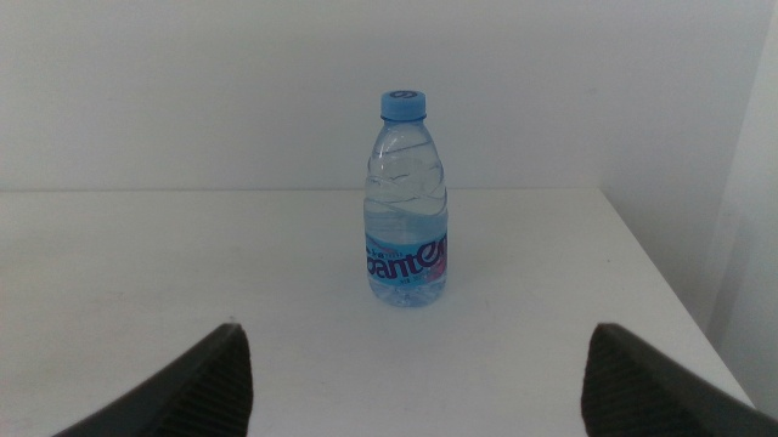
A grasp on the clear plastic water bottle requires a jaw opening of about 6cm.
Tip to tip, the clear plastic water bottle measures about 17cm.
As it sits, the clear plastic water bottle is 17cm tall.
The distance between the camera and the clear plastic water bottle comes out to 40cm.
